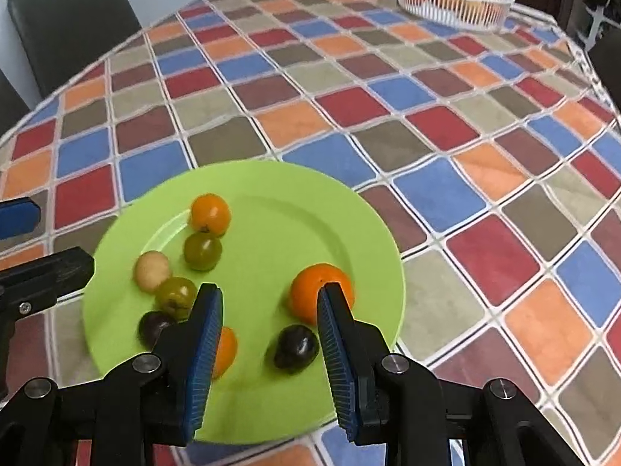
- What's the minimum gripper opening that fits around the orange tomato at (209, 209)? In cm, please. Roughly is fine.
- Roughly 3 centimeters.
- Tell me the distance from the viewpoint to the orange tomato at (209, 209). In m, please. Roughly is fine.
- Its depth is about 0.27 meters.
